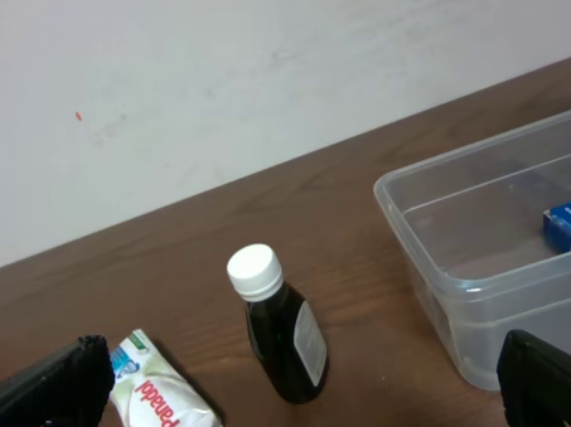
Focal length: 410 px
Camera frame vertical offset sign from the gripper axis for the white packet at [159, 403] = down
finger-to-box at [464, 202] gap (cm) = 26
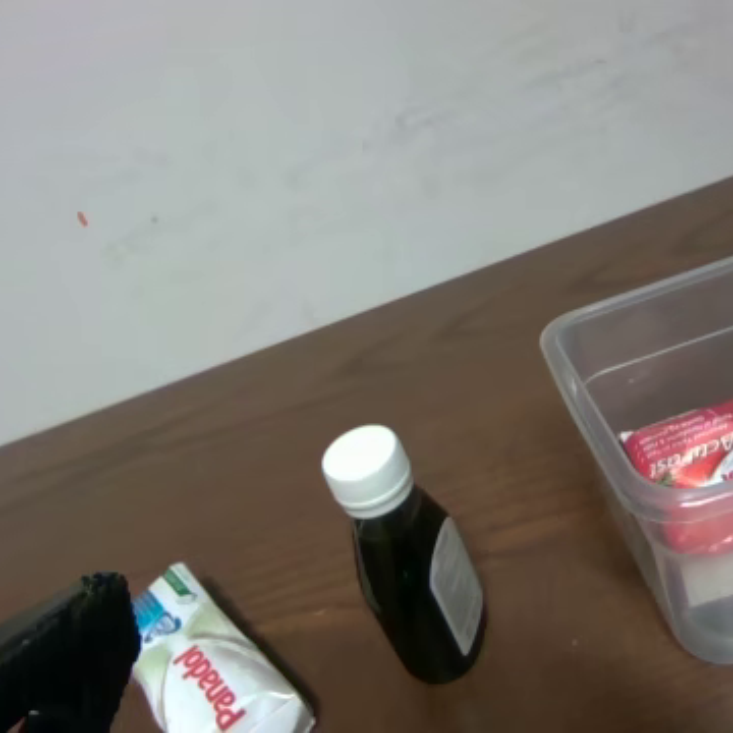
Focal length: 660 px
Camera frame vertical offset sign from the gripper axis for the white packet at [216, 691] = down
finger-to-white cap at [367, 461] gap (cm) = 14
